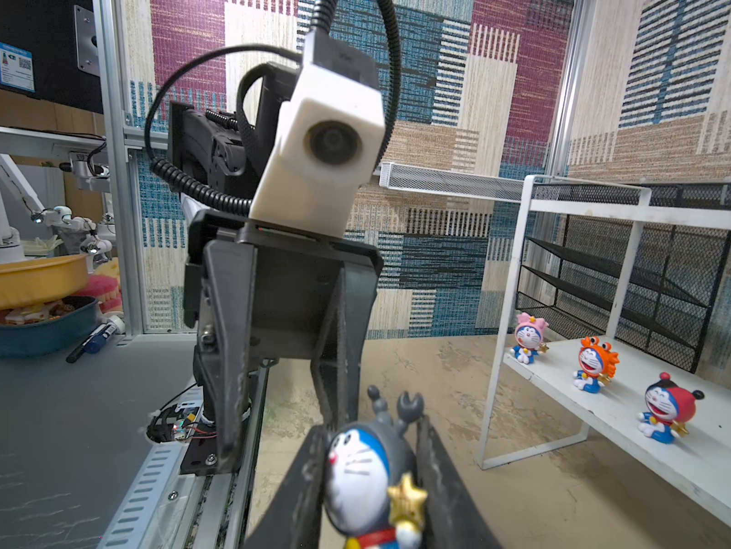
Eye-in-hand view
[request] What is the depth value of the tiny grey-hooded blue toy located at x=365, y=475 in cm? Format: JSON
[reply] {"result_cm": 7.7}
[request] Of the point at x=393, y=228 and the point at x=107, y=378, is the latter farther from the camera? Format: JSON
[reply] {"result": false}
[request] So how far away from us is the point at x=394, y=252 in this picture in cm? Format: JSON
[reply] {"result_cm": 81.5}
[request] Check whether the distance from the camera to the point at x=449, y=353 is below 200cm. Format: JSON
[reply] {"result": true}
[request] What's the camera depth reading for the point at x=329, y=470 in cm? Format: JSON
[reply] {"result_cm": 7.7}
